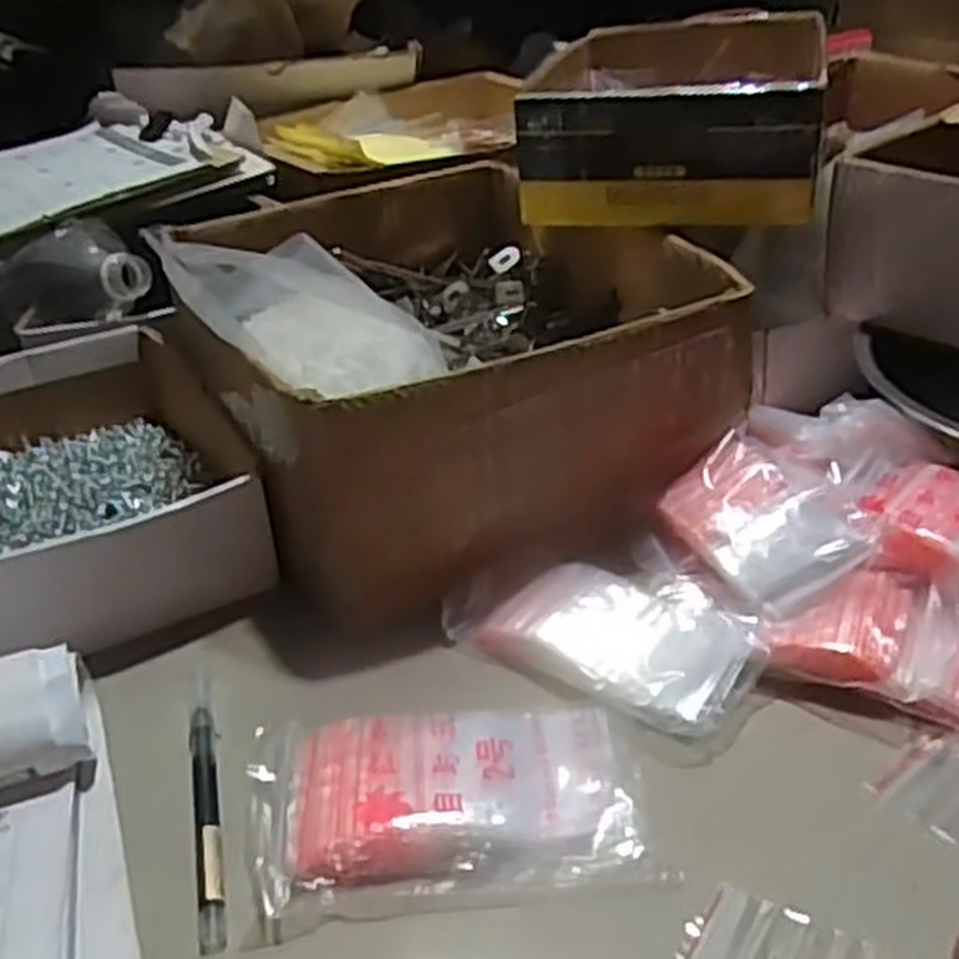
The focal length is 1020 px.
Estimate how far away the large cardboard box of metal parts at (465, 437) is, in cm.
61.8
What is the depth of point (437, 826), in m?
0.381
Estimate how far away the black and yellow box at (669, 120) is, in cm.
70.1
